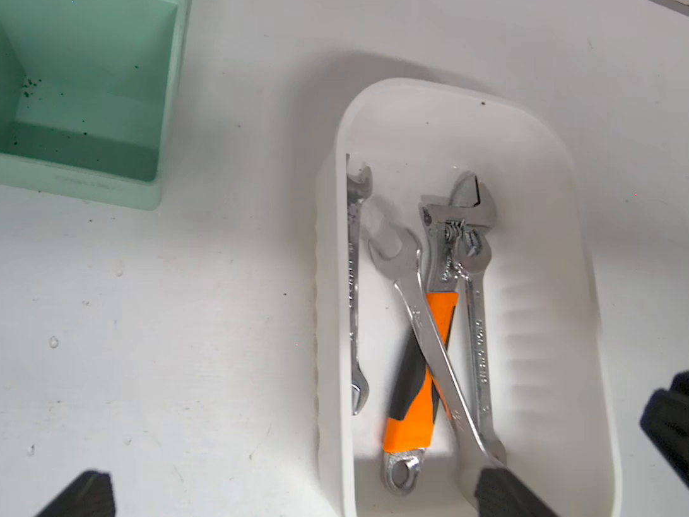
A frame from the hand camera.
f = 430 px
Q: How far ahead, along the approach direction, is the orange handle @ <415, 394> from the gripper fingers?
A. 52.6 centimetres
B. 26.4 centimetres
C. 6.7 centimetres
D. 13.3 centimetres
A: D. 13.3 centimetres
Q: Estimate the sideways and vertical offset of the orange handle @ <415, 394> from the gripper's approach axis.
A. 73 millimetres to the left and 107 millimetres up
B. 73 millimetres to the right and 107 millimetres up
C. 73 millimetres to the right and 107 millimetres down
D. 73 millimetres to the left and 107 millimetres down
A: C. 73 millimetres to the right and 107 millimetres down
